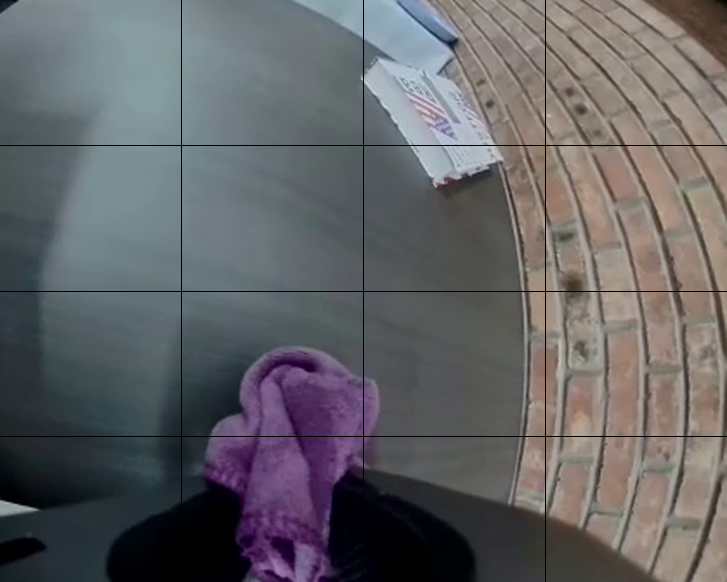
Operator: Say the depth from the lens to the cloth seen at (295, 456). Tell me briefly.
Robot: Maybe 0.074 meters.
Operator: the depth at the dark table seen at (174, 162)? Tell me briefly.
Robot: The dark table seen at (174, 162) sits about 0.137 meters away.
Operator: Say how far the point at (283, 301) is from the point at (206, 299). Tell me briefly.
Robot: Close to 0.049 meters.
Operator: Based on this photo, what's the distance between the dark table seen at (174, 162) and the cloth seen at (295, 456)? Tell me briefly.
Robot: The distance is about 0.186 meters.
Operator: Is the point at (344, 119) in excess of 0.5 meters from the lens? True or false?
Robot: False.
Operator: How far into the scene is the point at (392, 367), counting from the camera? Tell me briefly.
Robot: Looks like 0.212 meters.
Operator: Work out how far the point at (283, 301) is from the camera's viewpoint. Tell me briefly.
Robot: 0.163 meters from the camera.
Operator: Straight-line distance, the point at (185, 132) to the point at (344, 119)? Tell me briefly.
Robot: About 0.165 meters apart.
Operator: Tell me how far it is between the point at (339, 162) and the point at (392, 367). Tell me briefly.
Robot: Around 0.185 meters.
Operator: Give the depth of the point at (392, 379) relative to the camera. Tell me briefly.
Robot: Maybe 0.209 meters.
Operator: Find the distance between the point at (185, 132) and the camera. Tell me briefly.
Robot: About 0.146 meters.
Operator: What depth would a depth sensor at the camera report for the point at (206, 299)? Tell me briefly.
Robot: Close to 0.131 meters.
